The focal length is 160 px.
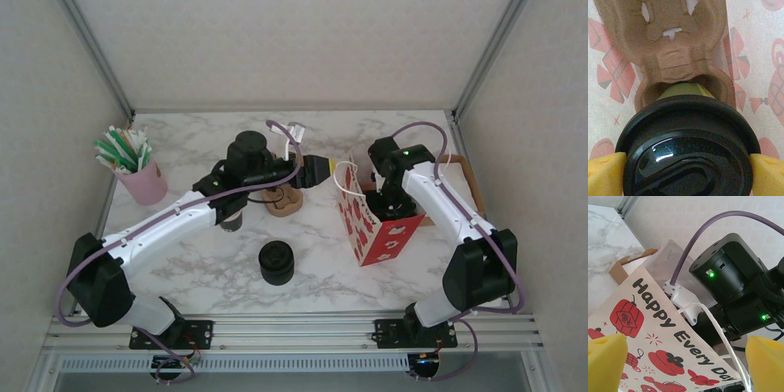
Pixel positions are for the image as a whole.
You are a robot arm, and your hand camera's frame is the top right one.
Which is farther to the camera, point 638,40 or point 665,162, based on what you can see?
point 638,40

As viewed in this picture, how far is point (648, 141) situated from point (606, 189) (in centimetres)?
2.7

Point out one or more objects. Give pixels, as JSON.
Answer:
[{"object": "brown pulp carrier", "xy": [674, 40]}]

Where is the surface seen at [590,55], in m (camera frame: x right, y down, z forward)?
(-0.070, -0.032, 0.118)

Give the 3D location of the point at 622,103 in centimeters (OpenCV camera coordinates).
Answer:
(-6.1, 0.5, 15.3)

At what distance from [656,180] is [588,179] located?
32mm

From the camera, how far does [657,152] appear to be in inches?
3.05

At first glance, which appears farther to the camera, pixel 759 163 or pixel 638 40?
pixel 638 40

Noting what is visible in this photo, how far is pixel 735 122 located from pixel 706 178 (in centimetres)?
3.4

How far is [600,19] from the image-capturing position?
133mm

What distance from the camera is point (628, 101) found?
0.164 m

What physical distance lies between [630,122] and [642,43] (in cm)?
9.7

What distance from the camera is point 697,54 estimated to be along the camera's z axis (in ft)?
0.505

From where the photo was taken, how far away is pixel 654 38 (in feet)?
0.552

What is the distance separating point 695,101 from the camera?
0.291ft

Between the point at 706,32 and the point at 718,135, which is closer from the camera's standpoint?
the point at 718,135

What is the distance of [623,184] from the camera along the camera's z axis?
3.28 inches

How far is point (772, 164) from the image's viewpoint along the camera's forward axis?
0.244 feet
